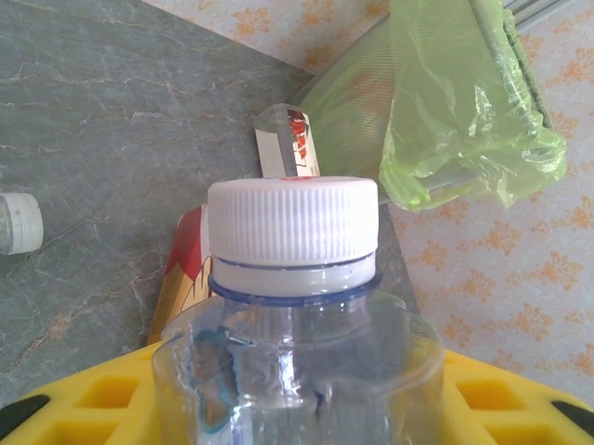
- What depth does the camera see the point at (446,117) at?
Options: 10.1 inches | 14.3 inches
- 14.3 inches
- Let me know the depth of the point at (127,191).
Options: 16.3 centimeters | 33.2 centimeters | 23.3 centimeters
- 33.2 centimeters
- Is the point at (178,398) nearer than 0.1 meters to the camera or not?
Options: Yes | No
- Yes
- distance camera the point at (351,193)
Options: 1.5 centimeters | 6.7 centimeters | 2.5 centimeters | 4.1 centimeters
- 6.7 centimeters
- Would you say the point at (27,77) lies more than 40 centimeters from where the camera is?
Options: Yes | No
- No
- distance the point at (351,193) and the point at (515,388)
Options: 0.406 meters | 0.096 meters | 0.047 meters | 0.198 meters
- 0.047 meters
